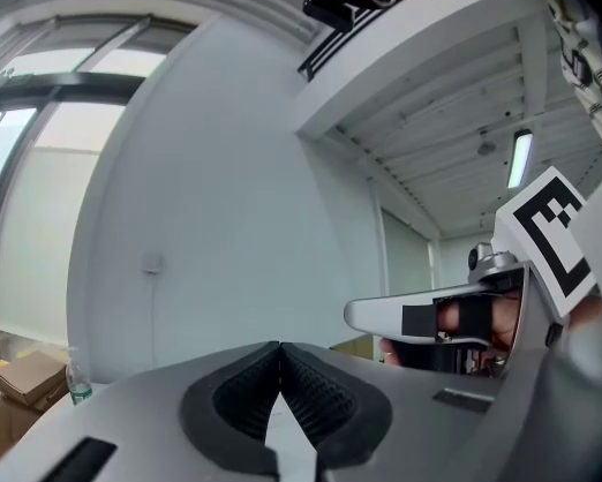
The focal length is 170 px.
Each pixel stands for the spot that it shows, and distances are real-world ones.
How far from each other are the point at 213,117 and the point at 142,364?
1.350 metres

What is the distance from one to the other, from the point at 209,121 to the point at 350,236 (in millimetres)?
1310

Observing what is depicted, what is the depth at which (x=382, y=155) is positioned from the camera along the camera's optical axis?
1893 millimetres

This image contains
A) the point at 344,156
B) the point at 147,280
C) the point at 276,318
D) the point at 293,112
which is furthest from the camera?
the point at 344,156

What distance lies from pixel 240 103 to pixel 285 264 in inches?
45.56

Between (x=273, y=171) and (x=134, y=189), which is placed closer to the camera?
(x=134, y=189)

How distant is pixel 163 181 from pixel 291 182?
764mm

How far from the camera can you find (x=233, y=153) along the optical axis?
909 millimetres

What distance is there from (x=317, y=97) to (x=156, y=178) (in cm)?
123.6

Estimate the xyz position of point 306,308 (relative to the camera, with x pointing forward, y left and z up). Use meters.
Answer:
(1.017, -0.038, -0.412)

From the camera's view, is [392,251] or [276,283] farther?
[392,251]

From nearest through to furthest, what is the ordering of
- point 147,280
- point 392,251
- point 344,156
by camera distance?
point 147,280 → point 344,156 → point 392,251

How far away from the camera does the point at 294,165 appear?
1.207 meters

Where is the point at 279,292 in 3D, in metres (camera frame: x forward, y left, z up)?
(0.923, 0.115, -0.283)

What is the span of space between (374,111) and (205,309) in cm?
194.8

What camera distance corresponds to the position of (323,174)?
4.604ft

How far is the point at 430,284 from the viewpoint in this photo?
391.0cm

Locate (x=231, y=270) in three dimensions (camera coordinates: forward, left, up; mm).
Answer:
(777, 332, -139)

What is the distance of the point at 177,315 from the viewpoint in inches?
22.73

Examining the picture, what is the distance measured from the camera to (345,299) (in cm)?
127.8

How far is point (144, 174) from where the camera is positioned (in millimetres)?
588

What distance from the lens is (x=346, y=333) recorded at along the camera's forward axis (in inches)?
48.10

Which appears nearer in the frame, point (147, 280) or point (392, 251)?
point (147, 280)
